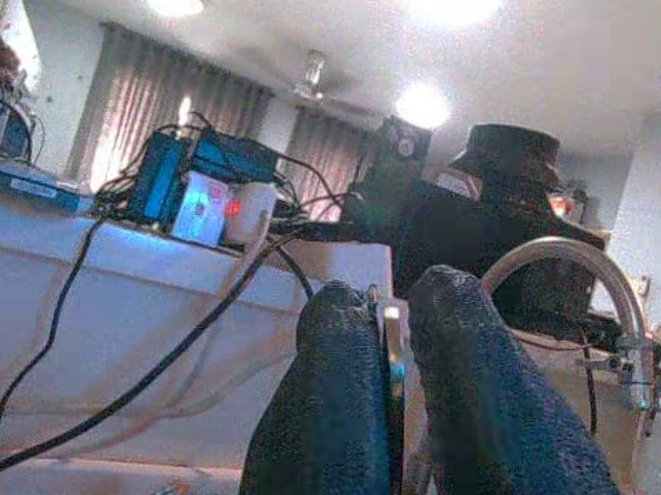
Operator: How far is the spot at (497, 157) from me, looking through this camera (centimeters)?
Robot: 70.4
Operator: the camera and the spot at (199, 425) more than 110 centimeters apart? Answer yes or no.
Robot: no
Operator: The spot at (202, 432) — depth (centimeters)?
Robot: 49.7
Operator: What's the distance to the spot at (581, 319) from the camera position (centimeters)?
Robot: 67.2
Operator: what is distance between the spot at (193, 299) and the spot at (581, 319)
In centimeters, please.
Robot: 47.3
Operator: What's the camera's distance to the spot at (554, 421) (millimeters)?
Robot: 62
